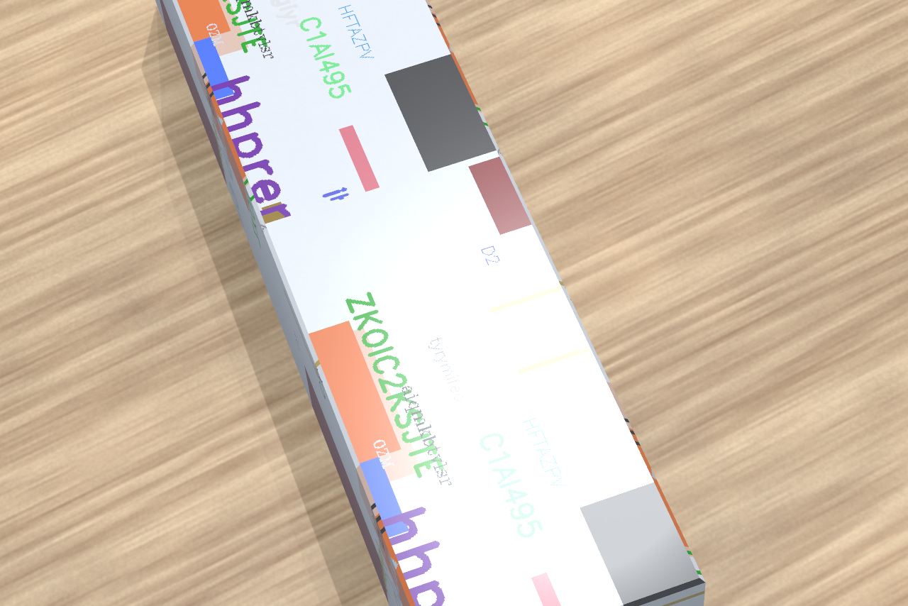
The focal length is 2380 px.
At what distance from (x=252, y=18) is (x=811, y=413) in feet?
0.45

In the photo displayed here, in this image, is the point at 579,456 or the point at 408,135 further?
the point at 408,135

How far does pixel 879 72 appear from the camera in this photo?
0.51m

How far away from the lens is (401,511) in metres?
0.41

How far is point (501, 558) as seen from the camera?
0.41 m

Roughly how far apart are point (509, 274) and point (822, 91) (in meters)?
0.10

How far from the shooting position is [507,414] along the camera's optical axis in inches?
16.67

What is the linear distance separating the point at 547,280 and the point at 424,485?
0.05 meters

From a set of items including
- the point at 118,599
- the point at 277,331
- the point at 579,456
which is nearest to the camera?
the point at 579,456

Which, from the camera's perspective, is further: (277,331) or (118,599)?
(277,331)

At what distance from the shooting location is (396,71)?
46.9cm

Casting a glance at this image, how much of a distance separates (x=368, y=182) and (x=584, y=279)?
5.4 centimetres

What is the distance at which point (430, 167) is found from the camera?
0.46 m

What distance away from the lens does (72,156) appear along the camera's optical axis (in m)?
0.51

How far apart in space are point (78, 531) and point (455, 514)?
8.4 centimetres

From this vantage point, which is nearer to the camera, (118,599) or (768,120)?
(118,599)

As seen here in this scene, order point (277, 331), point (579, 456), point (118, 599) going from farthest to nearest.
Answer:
point (277, 331) > point (118, 599) > point (579, 456)

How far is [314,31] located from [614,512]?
4.90 inches

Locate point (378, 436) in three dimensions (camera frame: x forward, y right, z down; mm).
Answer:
(422, -13, 24)

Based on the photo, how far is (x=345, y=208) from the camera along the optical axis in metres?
0.45

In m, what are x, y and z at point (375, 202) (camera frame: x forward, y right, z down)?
(0.451, -0.015, -0.019)

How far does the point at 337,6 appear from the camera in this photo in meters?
0.48

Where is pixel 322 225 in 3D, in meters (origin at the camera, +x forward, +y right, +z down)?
(0.449, -0.025, -0.015)
